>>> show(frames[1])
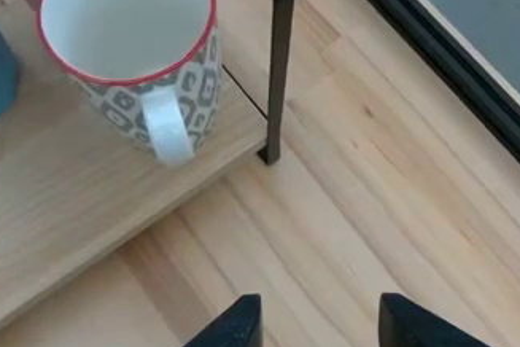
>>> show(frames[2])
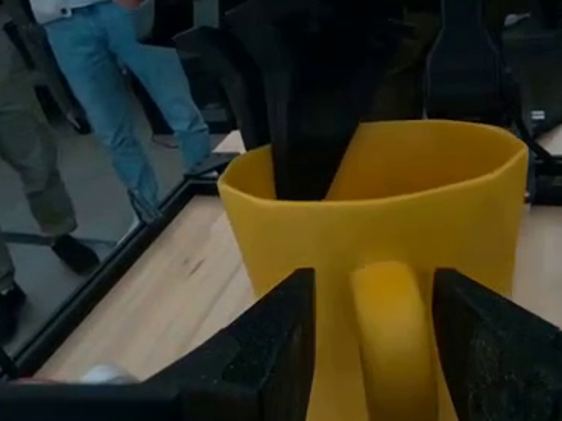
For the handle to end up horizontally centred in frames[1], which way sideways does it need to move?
Right
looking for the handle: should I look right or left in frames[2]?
Right
